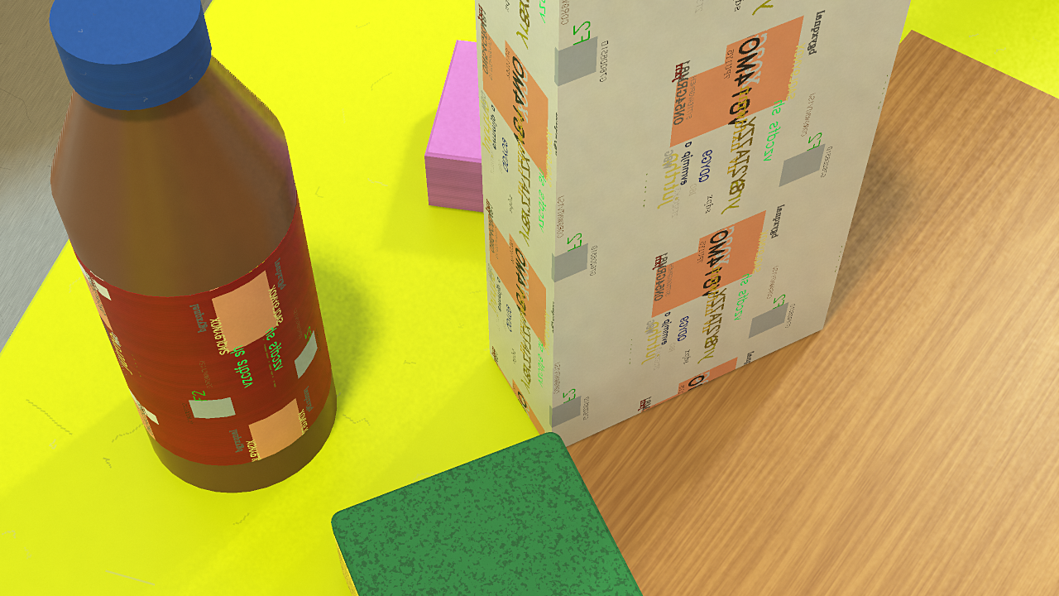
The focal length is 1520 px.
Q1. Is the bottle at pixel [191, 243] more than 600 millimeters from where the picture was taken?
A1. No.

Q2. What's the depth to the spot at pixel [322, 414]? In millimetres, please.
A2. 411

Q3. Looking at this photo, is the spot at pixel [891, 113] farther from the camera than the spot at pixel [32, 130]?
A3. No.

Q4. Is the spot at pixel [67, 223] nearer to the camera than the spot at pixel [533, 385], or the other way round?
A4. spot at pixel [67, 223]

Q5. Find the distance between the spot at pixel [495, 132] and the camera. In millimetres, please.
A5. 350

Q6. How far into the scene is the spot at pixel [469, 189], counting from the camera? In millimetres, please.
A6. 460

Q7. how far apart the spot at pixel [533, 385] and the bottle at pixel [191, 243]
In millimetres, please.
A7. 114

